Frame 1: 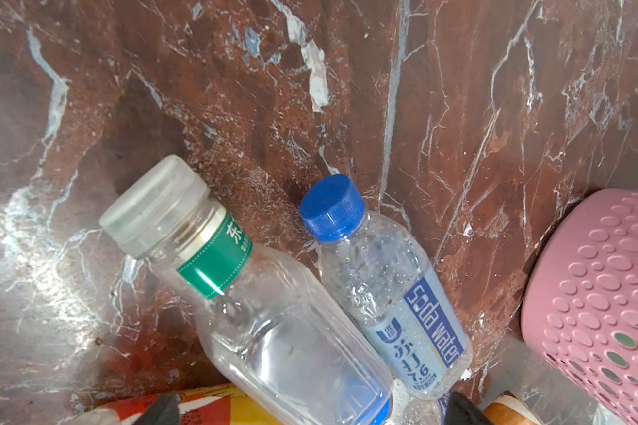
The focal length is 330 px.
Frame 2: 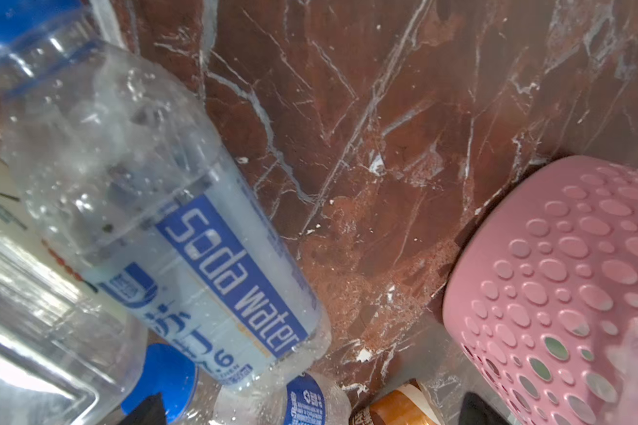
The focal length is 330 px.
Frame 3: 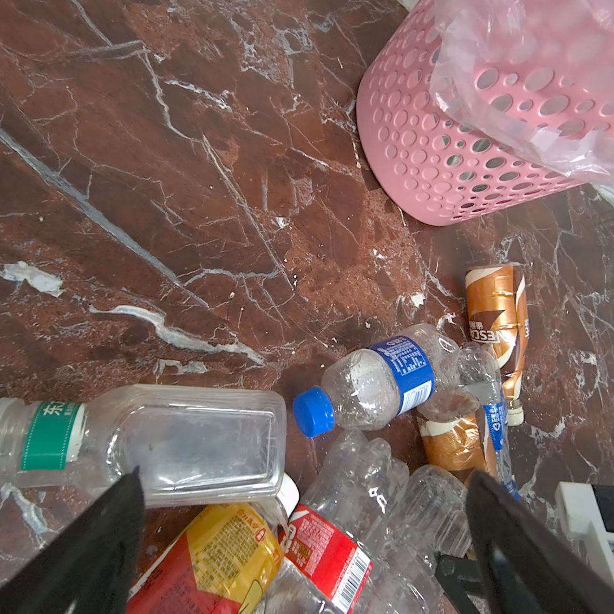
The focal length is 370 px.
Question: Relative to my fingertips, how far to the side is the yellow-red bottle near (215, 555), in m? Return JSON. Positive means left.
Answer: {"left_m": 0.048}

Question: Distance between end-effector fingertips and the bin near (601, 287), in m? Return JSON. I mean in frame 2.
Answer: {"result_m": 0.200}

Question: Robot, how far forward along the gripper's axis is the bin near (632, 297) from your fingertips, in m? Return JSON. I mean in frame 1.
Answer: {"result_m": 0.153}

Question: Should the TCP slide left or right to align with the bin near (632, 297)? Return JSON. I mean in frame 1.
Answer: {"result": "right"}

